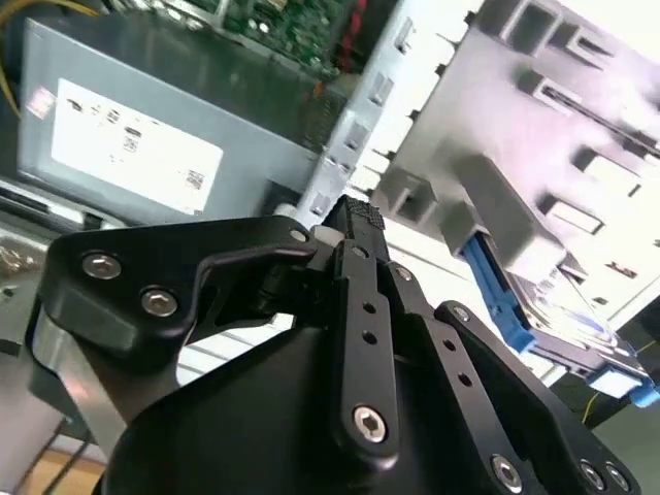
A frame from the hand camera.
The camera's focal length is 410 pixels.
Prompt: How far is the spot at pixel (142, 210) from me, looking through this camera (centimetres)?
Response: About 21.9 centimetres.

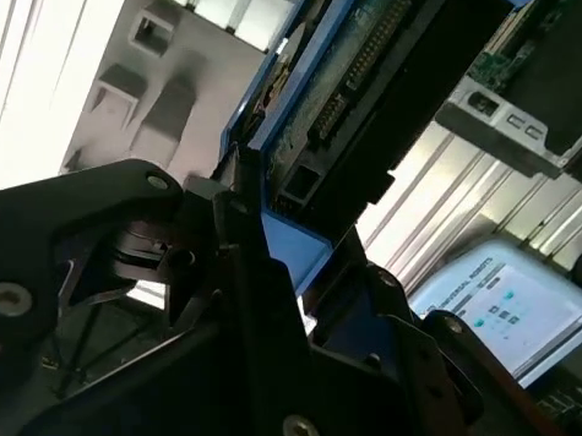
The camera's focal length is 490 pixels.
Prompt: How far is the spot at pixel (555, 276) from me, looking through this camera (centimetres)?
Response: About 56.3 centimetres.

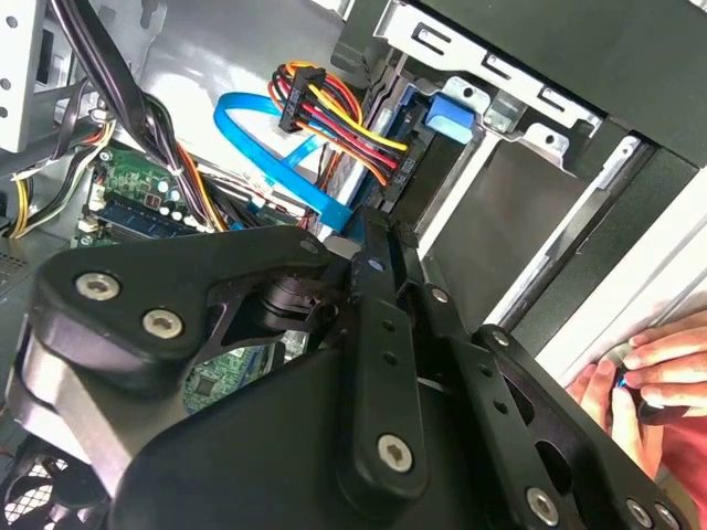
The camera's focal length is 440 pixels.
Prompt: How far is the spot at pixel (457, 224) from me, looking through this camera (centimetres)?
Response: About 31.8 centimetres.

